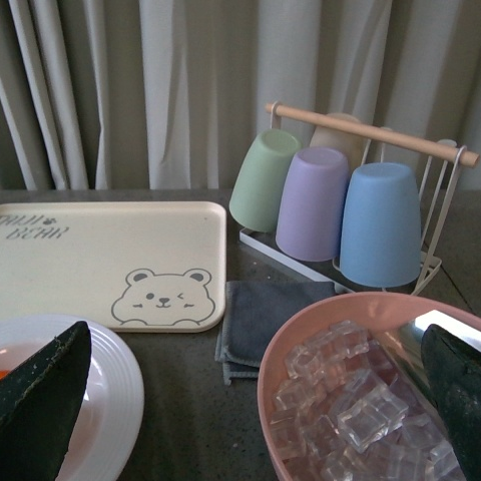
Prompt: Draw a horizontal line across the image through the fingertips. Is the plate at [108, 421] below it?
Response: yes

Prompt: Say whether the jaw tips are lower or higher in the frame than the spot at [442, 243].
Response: lower

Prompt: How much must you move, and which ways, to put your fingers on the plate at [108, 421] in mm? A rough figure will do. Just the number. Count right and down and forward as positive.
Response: [-100, 211, 128]

